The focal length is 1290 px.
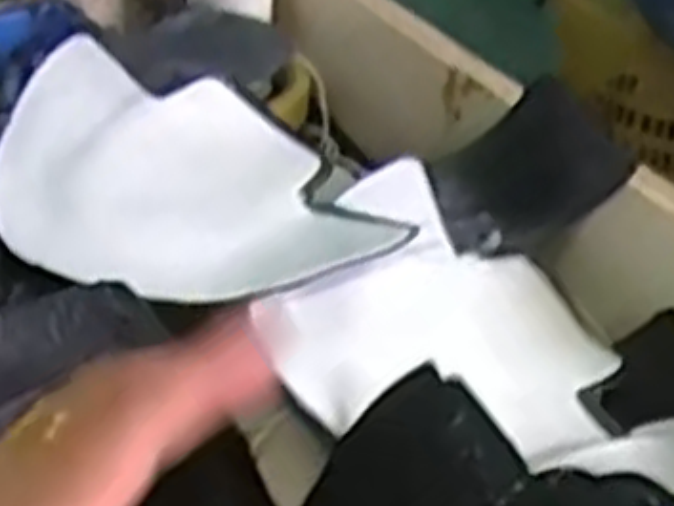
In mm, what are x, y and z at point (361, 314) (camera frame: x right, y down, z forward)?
(9, 22, 478)

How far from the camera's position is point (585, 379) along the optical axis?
0.49 meters

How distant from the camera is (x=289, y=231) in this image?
512 millimetres

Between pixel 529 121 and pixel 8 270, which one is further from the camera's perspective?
pixel 529 121

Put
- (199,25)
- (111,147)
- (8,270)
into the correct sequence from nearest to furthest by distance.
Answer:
(8,270), (111,147), (199,25)

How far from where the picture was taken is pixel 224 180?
20.56 inches

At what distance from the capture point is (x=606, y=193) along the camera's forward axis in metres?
0.54

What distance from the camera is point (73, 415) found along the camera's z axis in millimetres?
301

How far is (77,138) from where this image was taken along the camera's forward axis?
0.52 metres

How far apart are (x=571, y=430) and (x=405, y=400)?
6.8cm

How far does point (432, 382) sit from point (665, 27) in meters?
1.36

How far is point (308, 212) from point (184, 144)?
2.34 inches

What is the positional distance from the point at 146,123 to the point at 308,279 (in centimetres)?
10.7

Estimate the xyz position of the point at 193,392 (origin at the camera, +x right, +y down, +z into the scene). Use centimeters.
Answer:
(-3.3, 3.2, 29.5)

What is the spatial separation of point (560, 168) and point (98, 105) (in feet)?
0.63

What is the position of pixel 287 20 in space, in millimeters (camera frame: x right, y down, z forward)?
(-25, -120, 661)

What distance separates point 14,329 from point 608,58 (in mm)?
1439

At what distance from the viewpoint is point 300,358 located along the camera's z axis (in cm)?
45.4

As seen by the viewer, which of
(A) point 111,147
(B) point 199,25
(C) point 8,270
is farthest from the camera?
(B) point 199,25

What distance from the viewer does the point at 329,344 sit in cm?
46.2

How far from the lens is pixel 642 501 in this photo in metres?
0.40

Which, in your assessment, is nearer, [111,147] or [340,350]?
[340,350]
